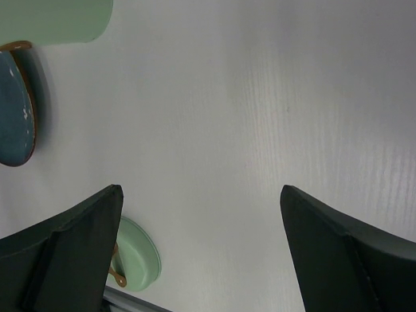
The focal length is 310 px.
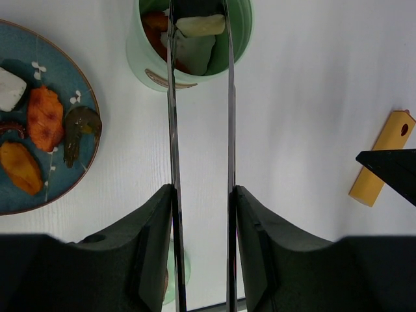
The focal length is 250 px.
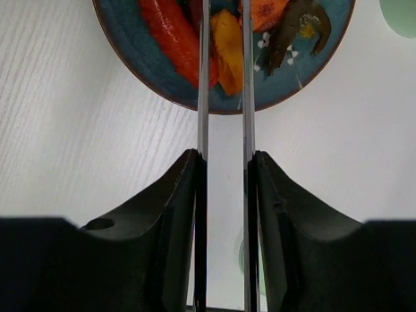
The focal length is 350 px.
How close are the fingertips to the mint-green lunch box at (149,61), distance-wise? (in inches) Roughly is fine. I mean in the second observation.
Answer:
Around 6 inches
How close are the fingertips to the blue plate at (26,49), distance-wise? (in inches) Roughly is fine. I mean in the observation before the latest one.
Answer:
Around 11 inches
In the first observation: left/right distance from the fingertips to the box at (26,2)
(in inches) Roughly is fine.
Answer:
Left: 5 inches
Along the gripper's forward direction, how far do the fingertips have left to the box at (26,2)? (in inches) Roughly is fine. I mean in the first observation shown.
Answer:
Around 6 inches
